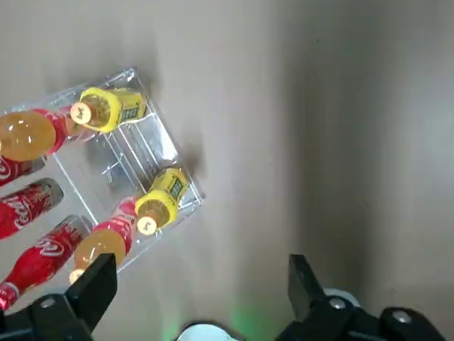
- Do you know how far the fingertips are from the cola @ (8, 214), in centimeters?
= 34.6
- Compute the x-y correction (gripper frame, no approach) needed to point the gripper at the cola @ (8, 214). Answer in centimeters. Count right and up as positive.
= [-27.0, -4.3]
